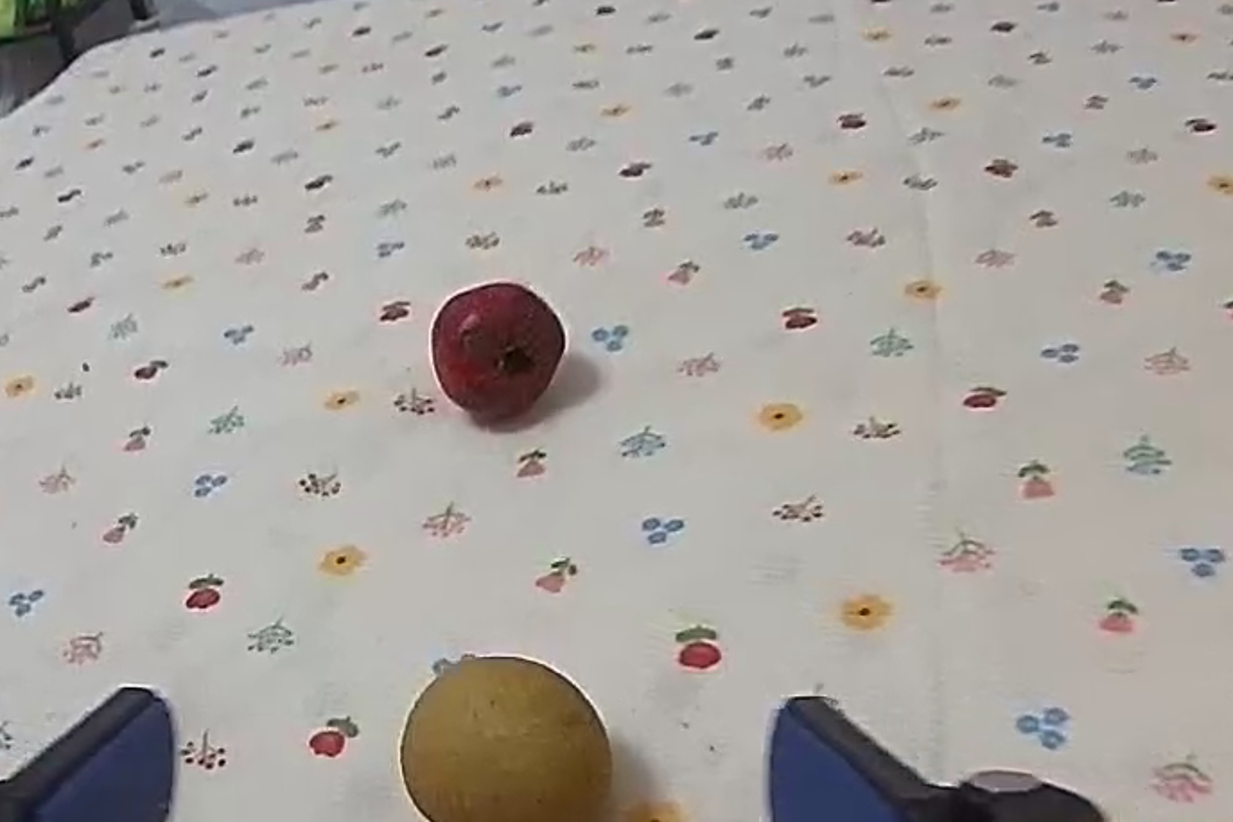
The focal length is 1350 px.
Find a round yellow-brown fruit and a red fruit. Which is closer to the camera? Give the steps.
Round yellow-brown fruit: at (503, 743), depth: about 16.6 cm
Red fruit: at (494, 338), depth: about 24.6 cm
Comparison: 16.6 < 24.6
Answer: round yellow-brown fruit
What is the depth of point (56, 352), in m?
0.316
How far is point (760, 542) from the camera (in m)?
0.211
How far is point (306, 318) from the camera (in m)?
0.302
